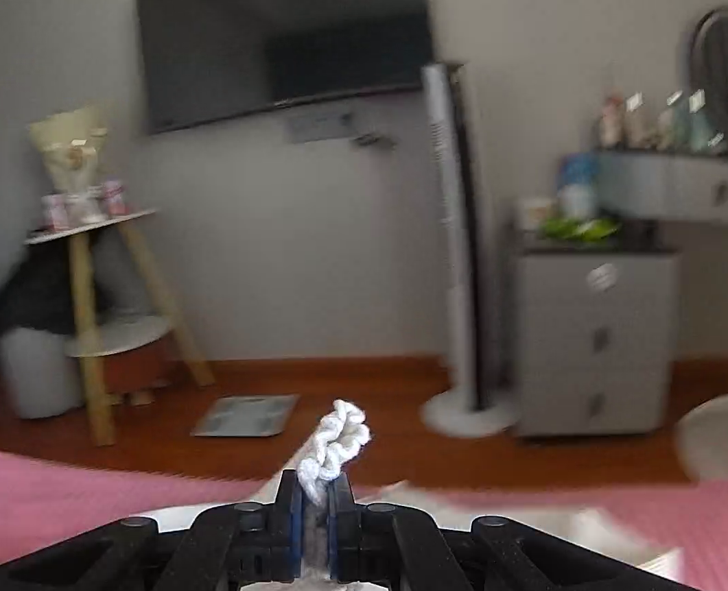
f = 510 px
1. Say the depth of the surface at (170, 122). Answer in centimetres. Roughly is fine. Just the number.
151
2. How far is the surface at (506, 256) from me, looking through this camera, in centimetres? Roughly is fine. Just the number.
136
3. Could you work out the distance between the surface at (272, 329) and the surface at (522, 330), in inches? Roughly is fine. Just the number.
36
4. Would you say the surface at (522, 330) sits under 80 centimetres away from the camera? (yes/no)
No.
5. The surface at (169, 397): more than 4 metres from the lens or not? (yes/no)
No.
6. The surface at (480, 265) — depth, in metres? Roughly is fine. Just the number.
1.28
